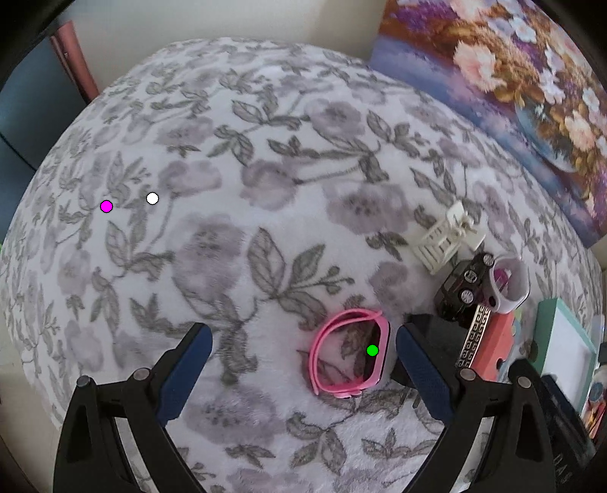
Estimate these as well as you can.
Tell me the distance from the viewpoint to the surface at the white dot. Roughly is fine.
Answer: 18 cm
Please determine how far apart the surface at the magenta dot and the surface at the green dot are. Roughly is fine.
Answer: 28 cm
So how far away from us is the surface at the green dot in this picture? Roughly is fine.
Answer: 14 cm
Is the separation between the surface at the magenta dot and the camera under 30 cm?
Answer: yes
